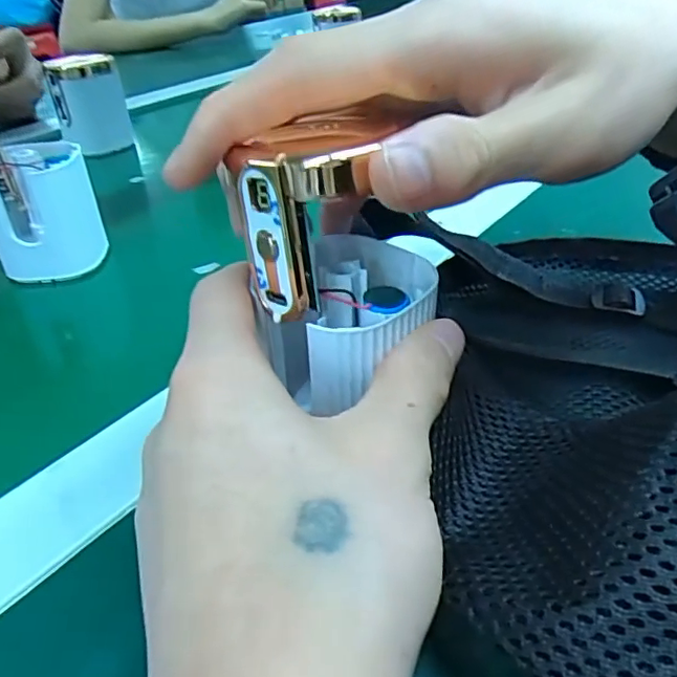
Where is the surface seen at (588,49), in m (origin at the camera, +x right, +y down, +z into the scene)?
(0.067, -0.077, 0.157)

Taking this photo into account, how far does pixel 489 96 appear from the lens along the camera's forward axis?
16.5cm

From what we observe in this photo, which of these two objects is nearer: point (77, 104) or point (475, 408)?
point (475, 408)

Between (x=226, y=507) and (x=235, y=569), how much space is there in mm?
13

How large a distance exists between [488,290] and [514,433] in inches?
3.32

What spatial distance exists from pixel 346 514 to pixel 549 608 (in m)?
0.052

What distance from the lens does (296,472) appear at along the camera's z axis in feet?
0.399

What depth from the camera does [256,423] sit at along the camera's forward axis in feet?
0.428

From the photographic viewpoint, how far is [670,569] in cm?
14.2

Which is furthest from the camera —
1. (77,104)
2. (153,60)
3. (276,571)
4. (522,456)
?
(153,60)

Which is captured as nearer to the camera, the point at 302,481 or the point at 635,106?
the point at 302,481

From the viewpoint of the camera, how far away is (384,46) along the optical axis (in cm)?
15.4

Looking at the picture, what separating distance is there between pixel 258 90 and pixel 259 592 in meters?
0.120

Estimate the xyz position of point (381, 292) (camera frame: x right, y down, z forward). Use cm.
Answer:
(1.4, -1.4, 18.5)

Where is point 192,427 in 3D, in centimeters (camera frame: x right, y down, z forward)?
(-3.3, 2.0, 13.4)

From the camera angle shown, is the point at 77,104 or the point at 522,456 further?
the point at 77,104

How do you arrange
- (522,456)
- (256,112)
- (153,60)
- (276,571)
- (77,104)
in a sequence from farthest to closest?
(153,60) → (77,104) → (522,456) → (256,112) → (276,571)

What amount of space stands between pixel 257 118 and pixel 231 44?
898 millimetres

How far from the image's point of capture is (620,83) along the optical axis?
159mm

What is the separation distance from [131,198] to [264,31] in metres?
0.659

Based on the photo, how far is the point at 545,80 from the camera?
159mm

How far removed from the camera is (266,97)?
15.5 centimetres

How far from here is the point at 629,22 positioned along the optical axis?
0.532 ft
